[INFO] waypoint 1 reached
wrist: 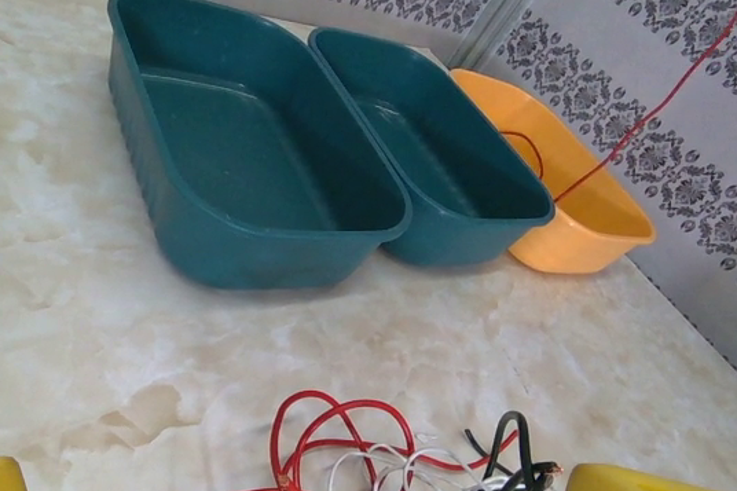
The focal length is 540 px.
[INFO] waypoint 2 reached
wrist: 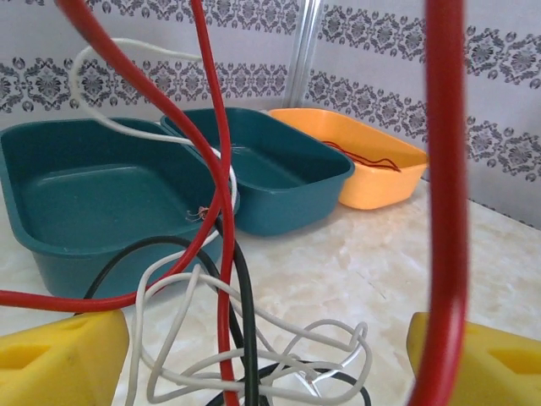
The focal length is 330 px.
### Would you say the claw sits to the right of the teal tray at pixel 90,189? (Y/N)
Y

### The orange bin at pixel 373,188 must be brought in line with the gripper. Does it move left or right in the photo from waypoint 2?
left

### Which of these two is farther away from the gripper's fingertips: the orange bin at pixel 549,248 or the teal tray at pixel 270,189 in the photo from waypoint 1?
the orange bin

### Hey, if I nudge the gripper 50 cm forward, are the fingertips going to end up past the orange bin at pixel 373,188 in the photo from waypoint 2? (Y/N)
Y

